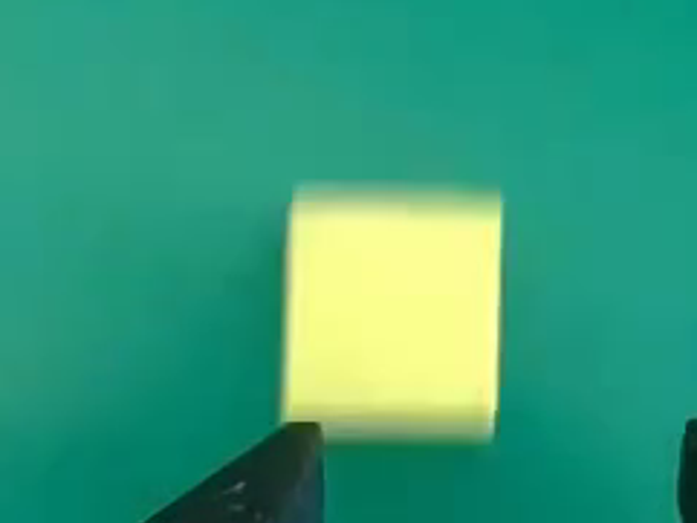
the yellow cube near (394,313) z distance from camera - 12.5cm.
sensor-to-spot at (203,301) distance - 13.7cm.
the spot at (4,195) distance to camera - 13.5cm.
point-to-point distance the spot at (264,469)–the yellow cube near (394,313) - 3.9cm.
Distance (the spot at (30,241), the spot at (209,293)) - 2.6cm.
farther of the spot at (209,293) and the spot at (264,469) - The spot at (209,293).
